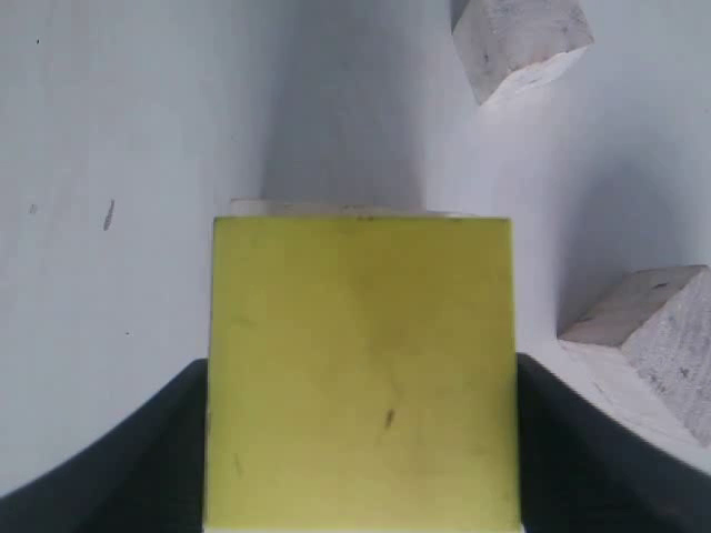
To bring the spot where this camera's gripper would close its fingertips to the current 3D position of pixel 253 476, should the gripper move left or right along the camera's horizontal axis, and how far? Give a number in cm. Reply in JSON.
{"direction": "left", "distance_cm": 1.9}

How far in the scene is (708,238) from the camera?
0.273 metres

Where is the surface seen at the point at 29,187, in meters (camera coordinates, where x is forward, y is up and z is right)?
(0.251, 0.027, -0.147)

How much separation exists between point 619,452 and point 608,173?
0.735 feet

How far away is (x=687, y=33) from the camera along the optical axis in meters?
0.285

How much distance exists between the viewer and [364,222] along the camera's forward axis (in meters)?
0.102

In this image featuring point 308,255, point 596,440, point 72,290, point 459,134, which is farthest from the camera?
point 459,134

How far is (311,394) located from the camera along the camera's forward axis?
97mm

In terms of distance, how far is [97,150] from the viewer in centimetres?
25.5

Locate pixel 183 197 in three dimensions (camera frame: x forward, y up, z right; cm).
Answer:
(25.5, 2.3, -7.9)

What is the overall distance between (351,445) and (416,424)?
1.2 centimetres

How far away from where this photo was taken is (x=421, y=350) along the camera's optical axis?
0.099 m

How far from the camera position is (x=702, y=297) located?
0.707ft

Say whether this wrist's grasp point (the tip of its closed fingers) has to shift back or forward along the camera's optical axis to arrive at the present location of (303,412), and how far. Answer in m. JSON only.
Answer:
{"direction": "back", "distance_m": 0.024}

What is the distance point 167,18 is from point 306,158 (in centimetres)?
9.4

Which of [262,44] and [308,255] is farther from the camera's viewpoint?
[262,44]

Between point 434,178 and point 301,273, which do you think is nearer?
point 301,273

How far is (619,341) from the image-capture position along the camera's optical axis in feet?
0.700

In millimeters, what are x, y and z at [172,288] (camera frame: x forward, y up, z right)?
(250, -19, -82)

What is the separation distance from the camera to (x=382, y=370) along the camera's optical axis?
9.9 cm

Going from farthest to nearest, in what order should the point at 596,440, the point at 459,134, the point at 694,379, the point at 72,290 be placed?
the point at 459,134 → the point at 72,290 → the point at 694,379 → the point at 596,440

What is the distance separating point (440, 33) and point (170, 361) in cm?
20.3

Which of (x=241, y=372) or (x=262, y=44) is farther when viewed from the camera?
(x=262, y=44)

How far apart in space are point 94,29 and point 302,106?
0.103 meters

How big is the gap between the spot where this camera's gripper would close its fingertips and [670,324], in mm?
153

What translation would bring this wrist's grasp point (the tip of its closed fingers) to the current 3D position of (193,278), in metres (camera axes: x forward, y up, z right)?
(0.131, 0.019, -0.075)

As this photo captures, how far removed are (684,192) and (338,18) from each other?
192mm
